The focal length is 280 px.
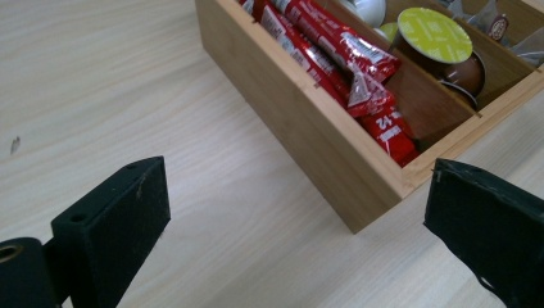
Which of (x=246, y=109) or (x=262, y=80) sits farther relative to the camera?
(x=246, y=109)

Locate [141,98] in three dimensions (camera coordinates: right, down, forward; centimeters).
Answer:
(-11.7, -5.1, 25.0)

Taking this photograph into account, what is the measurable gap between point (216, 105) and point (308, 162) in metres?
0.10

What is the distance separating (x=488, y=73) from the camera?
0.696ft

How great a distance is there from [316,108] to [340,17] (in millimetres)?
98

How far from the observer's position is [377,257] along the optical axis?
19.3 cm

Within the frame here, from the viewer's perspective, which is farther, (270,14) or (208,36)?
(208,36)

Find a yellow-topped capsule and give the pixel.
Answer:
(434,34)

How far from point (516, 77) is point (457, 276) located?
0.484 feet

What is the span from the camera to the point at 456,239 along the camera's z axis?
0.08m

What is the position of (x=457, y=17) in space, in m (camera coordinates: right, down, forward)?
(0.143, -0.106, 0.213)

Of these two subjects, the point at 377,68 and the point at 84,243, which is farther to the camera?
the point at 377,68

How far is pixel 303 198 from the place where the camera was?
0.21 meters

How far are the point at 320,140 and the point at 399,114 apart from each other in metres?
0.07

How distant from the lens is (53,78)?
0.26 metres

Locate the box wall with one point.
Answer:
(302,122)

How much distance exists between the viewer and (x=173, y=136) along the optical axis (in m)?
0.23

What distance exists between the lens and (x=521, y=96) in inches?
6.88

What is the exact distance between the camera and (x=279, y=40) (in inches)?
7.43
